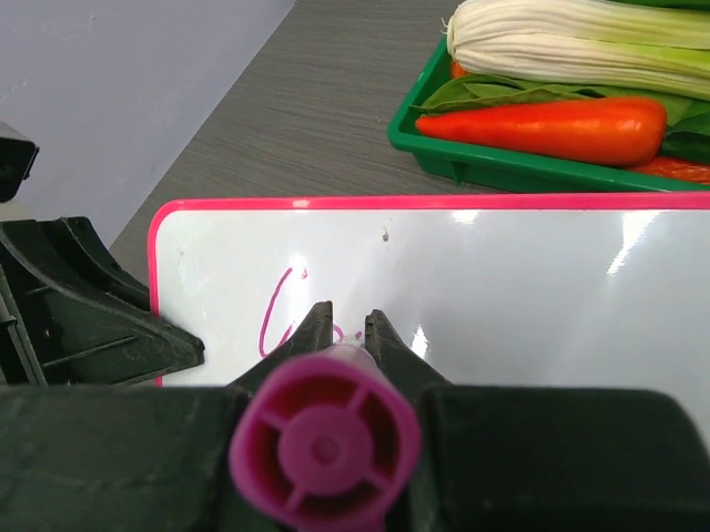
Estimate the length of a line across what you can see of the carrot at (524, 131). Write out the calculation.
Actual size ≈ 16.9 cm
Endpoints: (418, 131), (663, 131)
Size in the image = 663 - 418 = 245 px
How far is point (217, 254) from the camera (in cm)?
22.2
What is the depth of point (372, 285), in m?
0.191
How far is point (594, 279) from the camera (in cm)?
14.7
